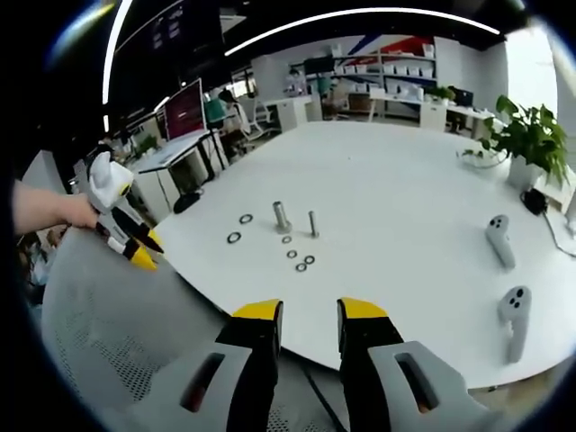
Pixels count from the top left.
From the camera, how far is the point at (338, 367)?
It's about 0.18 m away.

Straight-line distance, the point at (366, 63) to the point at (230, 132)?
roughly 4.04 m

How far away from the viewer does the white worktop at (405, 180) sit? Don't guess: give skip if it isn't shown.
Roughly 0.47 m.

